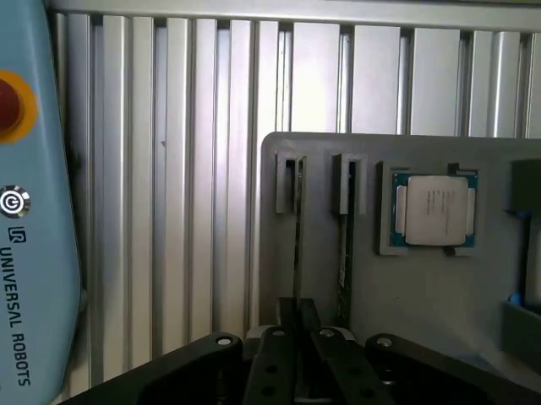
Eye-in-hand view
The silver processor chip has a width of 0.038 meters.
